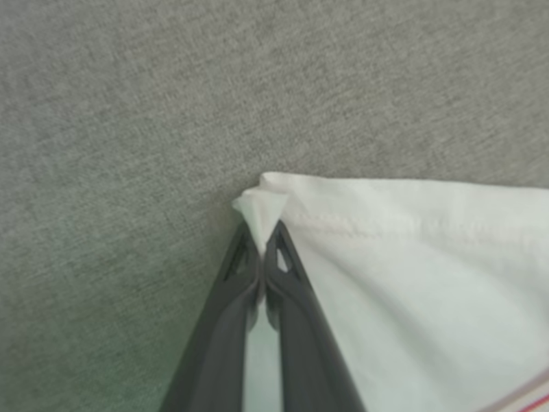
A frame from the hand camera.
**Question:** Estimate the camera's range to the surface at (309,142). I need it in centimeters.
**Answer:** Depth: 8.4 cm.

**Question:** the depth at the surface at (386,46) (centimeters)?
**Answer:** The surface at (386,46) sits about 8.6 cm away.

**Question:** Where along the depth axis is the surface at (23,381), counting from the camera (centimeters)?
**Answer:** Roughly 7.5 cm from the viewpoint.

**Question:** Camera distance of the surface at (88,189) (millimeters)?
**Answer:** Maybe 74 mm.

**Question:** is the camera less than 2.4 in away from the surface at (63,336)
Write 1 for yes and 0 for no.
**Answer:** 0

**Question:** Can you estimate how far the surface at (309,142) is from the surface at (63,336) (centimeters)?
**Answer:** 7.6 cm

